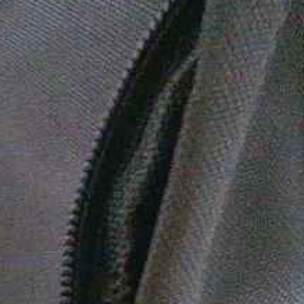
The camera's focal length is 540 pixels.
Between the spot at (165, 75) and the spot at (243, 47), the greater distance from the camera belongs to the spot at (165, 75).
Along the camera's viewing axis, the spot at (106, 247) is 0.110m out.
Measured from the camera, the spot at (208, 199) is 0.092m away.
